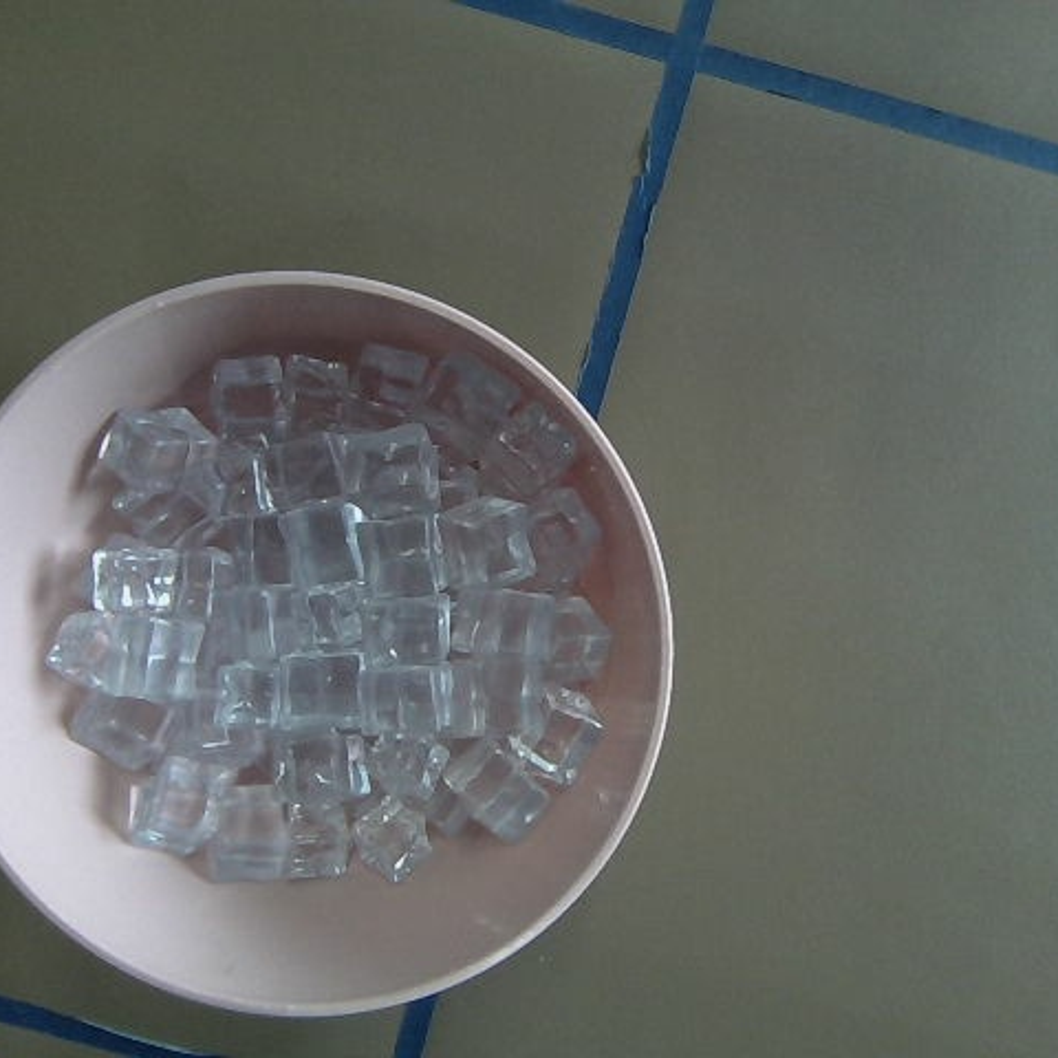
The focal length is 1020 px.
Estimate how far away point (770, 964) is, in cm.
37.9
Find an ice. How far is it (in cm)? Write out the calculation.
Position in the image: (393, 843)
Edges: (368, 812), (417, 865)
Apparent size = √((417 − 368)² + (865 − 812)²) = 72 px
Actual size ≈ 2.4 cm
Depth = focal length × actual size / apparent size = 1020 × 2.4 / 72 = 34.0 cm
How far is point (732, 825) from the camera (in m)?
0.38
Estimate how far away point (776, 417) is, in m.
0.36
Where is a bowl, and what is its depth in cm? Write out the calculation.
Position in the image: (358, 942)
Edges: (296, 274), (296, 1015)
Apparent size = 1015 − 274 = 741 px
Actual size ≈ 20.4 cm
Depth = focal length × actual size / apparent size = 1020 × 20.4 / 741 = 28.1 cm
